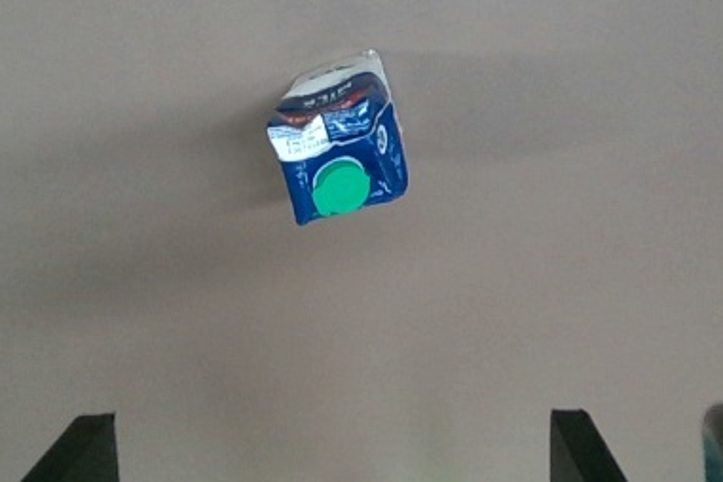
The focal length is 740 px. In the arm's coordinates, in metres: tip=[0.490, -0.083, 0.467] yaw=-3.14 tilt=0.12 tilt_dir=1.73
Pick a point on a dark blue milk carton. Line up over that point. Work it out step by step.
Dark blue milk carton: pixel (333, 129)
Spot straight below the gripper: (350, 152)
Error right in the picture ≈ -0.010 m
Error up in the picture ≈ 0.014 m
Picture right, in the arm's axes = (cos(yaw), sin(yaw)) = (cos(-3.14), sin(-3.14)) = (-1.000, -0.002)
Picture up, in the arm's axes = (-sin(yaw), cos(yaw)) = (0.002, -1.000)
Move = error right * picture right + error up * picture up = -0.010 * (-1.000, -0.002) + 0.014 * (0.002, -1.000) = (0.010, -0.014) m
Target = tip + move = (0.490, -0.083) + (0.010, -0.014) = (0.500, -0.097) m
Length of the move = sqrt(0.010^2 + (-0.014)^2) = 0.017 m
Lined up before moving (within 0.02 m)? 0.017 < 0.02, so yes
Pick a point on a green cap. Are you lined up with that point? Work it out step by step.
Green cap: pixel (342, 183)
Spot straight below the gripper: (350, 152)
Error right in the picture ≈ -0.005 m
Error up in the picture ≈ -0.017 m
Picture right, in the arm's axes = (cos(yaw), sin(yaw)) = (cos(-3.14), sin(-3.14)) = (-1.000, -0.002)
Picture up, in the arm's axes = (-sin(yaw), cos(yaw)) = (0.002, -1.000)
Move = error right * picture right + error up * picture up = -0.005 * (-1.000, -0.002) + (-0.017) * (0.002, -1.000) = (0.005, 0.017) m
Target = tip + move = (0.490, -0.083) + (0.005, 0.017) = (0.495, -0.066) m
Length of the move = sqrt(0.005^2 + 0.017^2) = 0.018 m
Lined up (within 0.02 m)? 0.018 < 0.02, so yes
